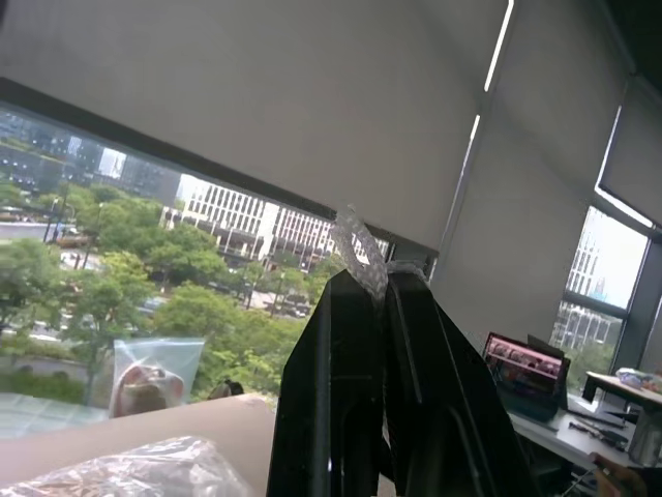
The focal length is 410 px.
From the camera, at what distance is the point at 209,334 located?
1052mm

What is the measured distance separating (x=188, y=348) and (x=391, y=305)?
103.0 cm

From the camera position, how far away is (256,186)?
3.293ft

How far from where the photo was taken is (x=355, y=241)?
9.2 cm

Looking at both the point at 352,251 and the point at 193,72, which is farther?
the point at 193,72

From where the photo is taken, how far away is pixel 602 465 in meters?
0.870

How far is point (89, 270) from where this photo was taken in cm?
88.0

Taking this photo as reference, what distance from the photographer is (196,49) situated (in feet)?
2.750

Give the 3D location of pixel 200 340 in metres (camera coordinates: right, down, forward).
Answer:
(-0.331, 0.229, 1.024)

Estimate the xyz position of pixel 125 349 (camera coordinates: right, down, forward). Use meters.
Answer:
(-0.448, 0.218, 0.881)

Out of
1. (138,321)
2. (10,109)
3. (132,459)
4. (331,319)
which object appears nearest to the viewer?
(331,319)

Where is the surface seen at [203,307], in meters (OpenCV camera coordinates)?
(-0.326, 0.146, 1.034)

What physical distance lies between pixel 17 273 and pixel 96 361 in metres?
0.249

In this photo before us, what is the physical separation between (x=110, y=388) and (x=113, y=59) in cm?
67.1

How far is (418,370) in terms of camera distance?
2.44 inches

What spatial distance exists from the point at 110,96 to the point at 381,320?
2.815 feet

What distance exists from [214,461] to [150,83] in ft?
2.293

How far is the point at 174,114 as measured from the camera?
2.743 ft

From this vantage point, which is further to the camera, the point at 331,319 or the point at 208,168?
the point at 208,168

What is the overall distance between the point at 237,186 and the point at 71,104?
377 mm

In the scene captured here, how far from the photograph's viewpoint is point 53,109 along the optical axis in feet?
2.328

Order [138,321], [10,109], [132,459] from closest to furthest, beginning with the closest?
[132,459] → [10,109] → [138,321]

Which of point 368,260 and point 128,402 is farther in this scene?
point 128,402
